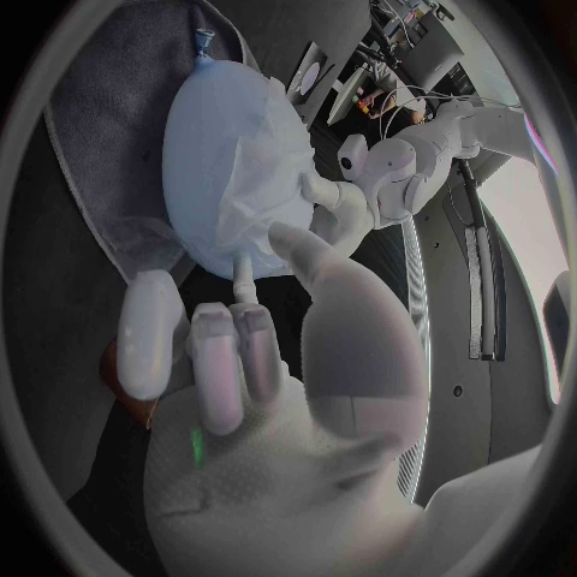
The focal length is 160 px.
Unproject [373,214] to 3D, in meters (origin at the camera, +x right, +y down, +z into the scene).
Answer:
(0.139, -0.092, 0.221)

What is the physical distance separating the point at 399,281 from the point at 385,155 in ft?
5.762

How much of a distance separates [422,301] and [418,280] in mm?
243

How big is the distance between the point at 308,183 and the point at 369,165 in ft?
0.447

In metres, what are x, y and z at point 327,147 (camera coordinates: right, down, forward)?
(0.559, -1.441, 1.732)

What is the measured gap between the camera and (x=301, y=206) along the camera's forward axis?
0.144 m

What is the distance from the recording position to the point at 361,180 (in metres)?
0.205

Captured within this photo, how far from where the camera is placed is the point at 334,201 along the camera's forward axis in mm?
173

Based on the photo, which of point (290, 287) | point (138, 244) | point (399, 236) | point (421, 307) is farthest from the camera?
point (399, 236)

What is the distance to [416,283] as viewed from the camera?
1.511 metres

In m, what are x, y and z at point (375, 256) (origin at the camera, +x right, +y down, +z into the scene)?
(0.900, -0.250, 1.433)

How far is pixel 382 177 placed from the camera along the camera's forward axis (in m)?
0.183

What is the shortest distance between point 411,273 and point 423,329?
65.4 cm

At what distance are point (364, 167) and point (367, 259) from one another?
52.19 inches

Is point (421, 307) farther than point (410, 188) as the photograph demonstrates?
Yes

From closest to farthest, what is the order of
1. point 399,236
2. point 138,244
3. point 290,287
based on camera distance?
1. point 138,244
2. point 290,287
3. point 399,236

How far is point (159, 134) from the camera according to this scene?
0.099 meters

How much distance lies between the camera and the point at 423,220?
1739mm

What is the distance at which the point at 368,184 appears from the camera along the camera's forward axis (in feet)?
0.649

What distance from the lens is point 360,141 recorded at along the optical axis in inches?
7.02

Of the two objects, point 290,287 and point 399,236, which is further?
point 399,236

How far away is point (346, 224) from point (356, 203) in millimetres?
27
